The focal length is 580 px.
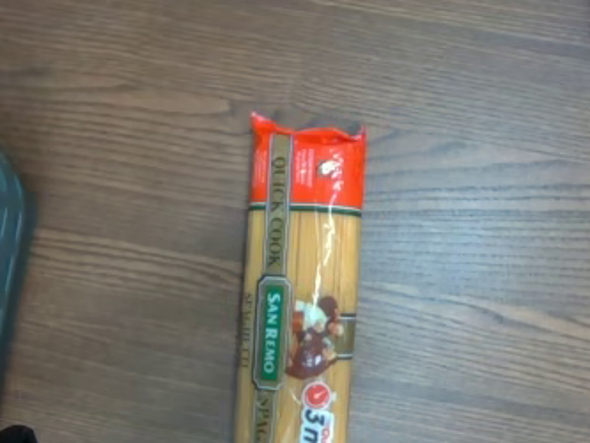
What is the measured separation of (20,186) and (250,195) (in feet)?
0.54

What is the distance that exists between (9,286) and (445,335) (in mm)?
323

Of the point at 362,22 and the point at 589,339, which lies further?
the point at 362,22

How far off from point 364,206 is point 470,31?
0.16m

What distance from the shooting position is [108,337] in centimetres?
44.8

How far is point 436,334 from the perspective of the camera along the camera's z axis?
43.3cm

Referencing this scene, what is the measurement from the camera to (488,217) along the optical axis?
1.445 feet

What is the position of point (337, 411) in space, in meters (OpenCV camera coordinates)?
(0.031, 0.136, 0.403)

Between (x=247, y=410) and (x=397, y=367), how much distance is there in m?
0.12

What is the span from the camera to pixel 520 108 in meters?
0.45

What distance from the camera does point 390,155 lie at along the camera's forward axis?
45.0cm

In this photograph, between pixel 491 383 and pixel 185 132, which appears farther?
pixel 185 132

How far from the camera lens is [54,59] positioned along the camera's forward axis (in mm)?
475

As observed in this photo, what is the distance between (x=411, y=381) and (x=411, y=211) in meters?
0.13

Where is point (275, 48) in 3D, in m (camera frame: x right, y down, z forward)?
(-0.014, -0.136, 0.465)

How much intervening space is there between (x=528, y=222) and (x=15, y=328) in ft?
1.33

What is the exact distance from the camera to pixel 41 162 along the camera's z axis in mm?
467

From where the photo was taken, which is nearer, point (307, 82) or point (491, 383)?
point (491, 383)

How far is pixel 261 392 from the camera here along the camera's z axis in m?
0.41

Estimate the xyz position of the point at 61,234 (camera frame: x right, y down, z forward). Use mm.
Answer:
(-180, 11, 459)

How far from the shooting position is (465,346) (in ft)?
1.41
